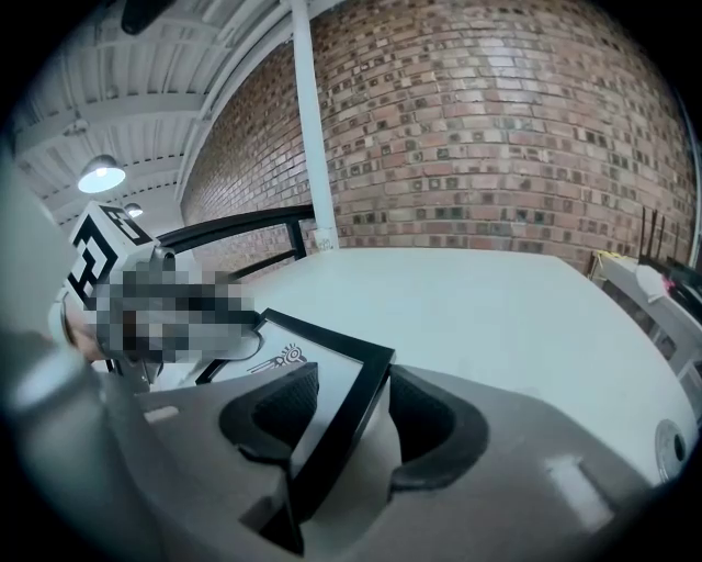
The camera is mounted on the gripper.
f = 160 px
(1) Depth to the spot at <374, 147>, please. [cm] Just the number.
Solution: 62.4
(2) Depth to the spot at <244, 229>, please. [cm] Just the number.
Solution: 60.0
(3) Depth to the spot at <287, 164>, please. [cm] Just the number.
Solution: 88.2
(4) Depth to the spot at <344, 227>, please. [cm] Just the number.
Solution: 87.5
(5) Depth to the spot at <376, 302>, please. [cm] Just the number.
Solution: 24.0
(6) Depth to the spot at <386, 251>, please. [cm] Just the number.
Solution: 48.5
